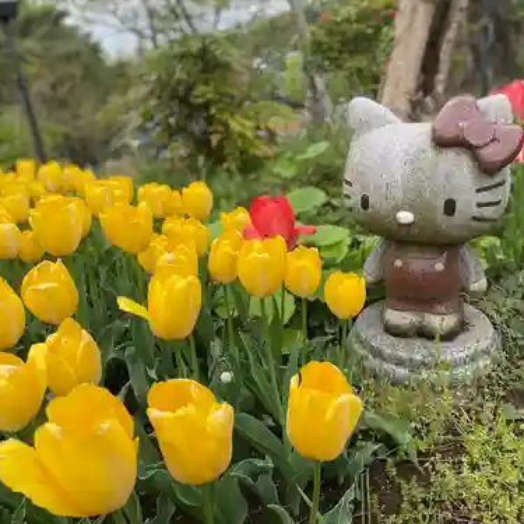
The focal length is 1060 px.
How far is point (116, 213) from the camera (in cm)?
169.8
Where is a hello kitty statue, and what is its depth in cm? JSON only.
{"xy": [428, 232], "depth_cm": 185.4}
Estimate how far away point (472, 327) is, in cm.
199.7
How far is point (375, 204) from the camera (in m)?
1.86
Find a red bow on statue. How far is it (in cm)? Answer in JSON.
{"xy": [477, 134], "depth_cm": 179.4}
